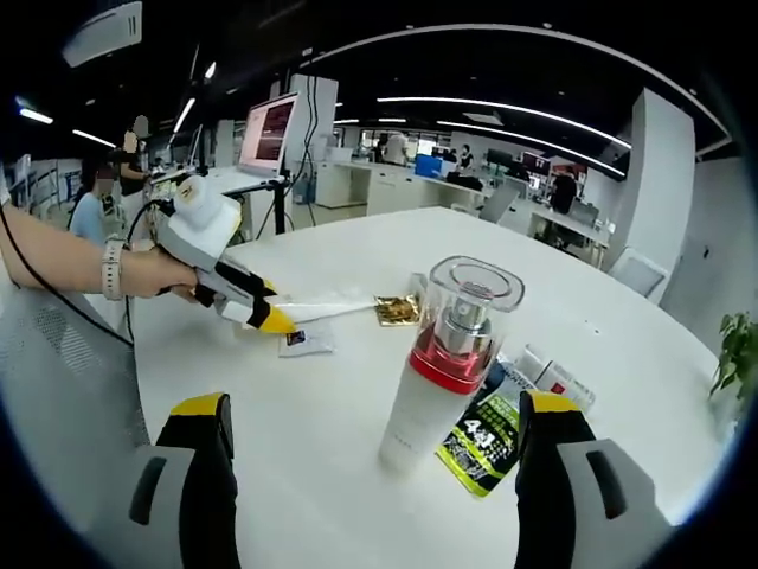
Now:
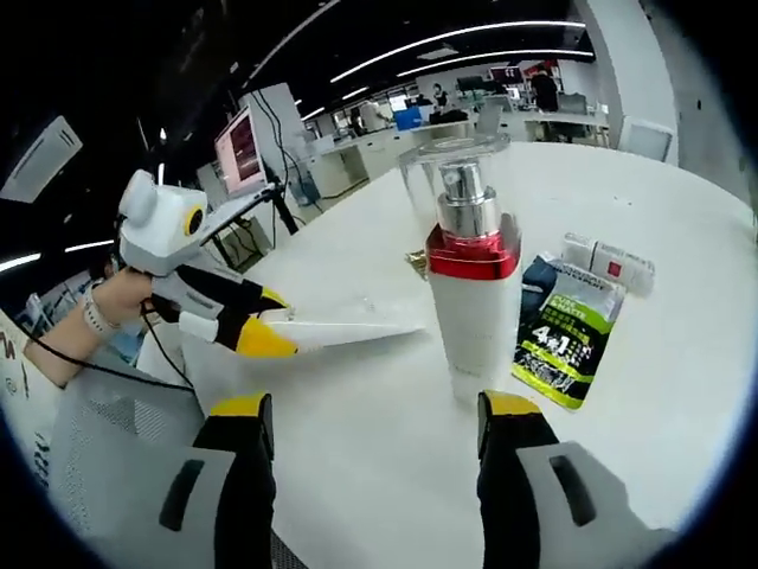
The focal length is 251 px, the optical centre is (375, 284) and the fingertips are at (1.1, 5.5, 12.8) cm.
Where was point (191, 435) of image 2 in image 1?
[119, 388]
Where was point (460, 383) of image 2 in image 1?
[391, 447]
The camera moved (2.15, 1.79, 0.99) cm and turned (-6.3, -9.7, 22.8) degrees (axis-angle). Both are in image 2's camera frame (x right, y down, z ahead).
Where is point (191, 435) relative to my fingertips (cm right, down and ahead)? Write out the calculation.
In image 1: (119, 388)
Lens distortion: too large to triangulate
Estimated depth ≈ 19.2 cm
Right of the camera ≈ -21.4 cm
Down from the camera ≈ 17.5 cm
Offset = (right, down, depth) - fingertips = (-21.4, 17.5, 19.2) - (1.1, 5.5, 12.8) = (-22.5, 12.0, 6.4) cm
Would the fingertips close on that exact spot? no
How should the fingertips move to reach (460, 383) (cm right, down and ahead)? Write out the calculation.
In image 1: (391, 447)
Lens distortion: too large to triangulate
Estimated depth ≈ 14.6 cm
Right of the camera ≈ 5.5 cm
Down from the camera ≈ 6.3 cm
Offset = (right, down, depth) - fingertips = (5.5, 6.3, 14.6) - (1.1, 5.5, 12.8) = (4.4, 0.8, 1.8) cm
Would the fingertips close on that exact spot? no
